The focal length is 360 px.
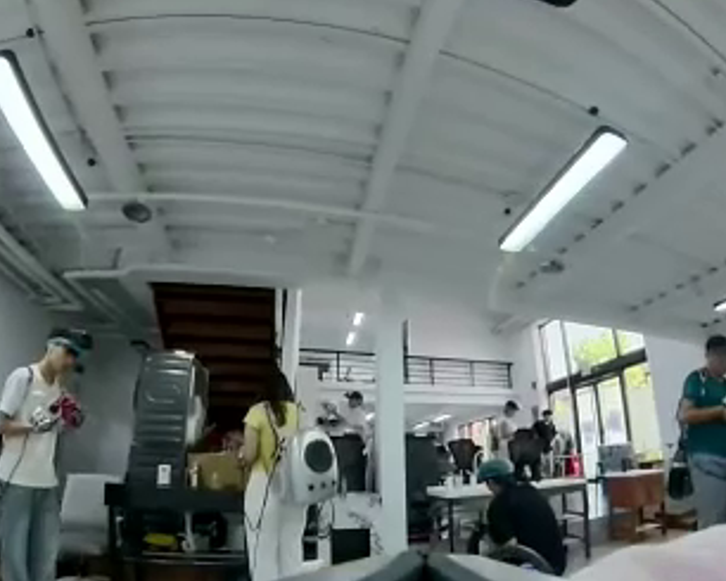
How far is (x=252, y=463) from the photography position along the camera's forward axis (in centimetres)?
192.8

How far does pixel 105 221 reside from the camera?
2.909m

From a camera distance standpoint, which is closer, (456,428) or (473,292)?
(473,292)

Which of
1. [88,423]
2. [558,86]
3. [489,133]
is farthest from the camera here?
[88,423]

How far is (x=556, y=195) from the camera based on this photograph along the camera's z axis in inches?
83.96

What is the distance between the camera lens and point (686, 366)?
14.436 ft

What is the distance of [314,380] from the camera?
4473 mm

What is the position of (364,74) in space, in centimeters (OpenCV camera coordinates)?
(-1.9, -118.6, 191.8)

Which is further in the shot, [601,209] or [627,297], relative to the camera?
[627,297]

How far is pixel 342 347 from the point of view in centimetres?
529.2

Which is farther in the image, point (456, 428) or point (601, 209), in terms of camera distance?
point (456, 428)

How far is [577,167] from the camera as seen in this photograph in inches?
74.59

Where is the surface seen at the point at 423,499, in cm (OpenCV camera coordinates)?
(53.6, 195.2, 294.9)

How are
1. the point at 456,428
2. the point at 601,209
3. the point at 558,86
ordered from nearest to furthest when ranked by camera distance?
the point at 558,86, the point at 601,209, the point at 456,428

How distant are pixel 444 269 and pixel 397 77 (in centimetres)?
217.3

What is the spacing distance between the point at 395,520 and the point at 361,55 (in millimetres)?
3230

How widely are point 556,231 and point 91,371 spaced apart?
5.576 meters

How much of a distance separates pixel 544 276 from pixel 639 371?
138.24 inches

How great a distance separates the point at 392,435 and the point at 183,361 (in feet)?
6.737

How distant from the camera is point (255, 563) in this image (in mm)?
1633

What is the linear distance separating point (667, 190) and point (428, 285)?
2.346 m

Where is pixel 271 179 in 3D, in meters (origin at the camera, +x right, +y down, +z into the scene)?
(-0.662, -0.816, 2.657)

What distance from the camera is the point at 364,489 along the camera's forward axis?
119.76 inches
